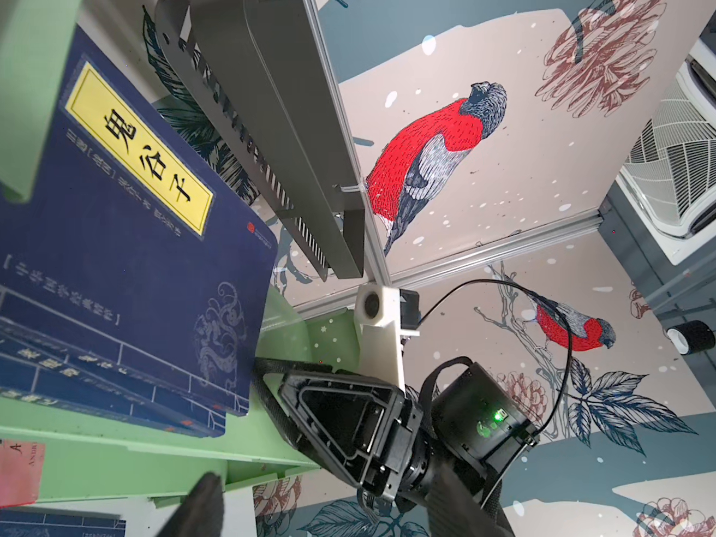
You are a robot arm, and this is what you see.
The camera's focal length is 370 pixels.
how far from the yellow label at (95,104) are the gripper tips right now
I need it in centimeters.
17.1 cm
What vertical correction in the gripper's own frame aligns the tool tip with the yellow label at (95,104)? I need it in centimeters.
up by 7.8 cm
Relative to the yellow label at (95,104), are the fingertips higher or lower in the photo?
lower
